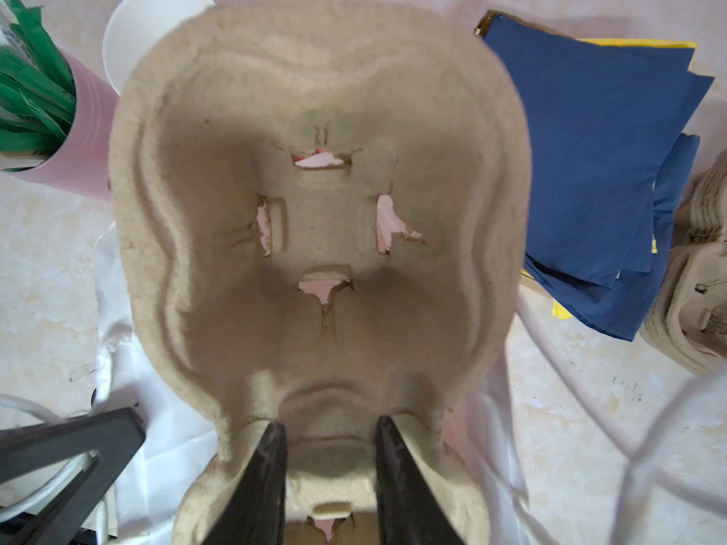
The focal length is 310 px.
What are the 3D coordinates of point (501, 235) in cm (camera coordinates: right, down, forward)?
(3.5, -0.9, 8.3)

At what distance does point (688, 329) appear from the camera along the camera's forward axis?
34.3 centimetres

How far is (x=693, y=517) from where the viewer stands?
14.96 inches

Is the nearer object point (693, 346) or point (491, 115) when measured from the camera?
point (491, 115)

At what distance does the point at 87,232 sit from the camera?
1.164 ft

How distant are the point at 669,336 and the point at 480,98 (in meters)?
0.347

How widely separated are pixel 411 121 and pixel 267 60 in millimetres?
41

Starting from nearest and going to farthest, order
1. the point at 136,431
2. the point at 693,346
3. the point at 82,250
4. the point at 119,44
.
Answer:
the point at 136,431, the point at 119,44, the point at 693,346, the point at 82,250

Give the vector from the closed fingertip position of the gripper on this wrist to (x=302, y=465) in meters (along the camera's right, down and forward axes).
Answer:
(-0.007, 0.006, -0.005)

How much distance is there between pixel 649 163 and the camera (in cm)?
31.4

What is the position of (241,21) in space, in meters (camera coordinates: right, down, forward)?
(-0.027, -0.052, 0.063)

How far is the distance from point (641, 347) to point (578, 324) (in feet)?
0.228

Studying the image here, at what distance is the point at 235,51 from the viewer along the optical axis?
0.067 m

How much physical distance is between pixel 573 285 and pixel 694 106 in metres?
0.183

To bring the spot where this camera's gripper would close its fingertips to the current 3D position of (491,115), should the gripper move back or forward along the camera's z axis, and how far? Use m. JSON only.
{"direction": "back", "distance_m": 0.020}

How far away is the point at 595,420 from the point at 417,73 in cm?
43.3

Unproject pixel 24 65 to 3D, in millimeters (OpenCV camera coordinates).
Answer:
(-209, -119, 161)

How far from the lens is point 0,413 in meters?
0.356

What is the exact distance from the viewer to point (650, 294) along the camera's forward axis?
0.284 metres

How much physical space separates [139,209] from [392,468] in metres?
0.084

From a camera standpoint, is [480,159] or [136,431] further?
[136,431]

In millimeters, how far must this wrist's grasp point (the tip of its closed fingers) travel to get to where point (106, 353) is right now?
109

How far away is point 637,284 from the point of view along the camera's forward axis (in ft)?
0.950

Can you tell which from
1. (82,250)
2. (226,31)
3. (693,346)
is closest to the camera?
(226,31)

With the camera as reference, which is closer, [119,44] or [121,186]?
[121,186]

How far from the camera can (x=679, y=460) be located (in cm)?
37.9

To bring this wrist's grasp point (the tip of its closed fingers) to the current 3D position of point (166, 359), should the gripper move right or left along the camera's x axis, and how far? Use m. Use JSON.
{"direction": "left", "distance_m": 0.044}
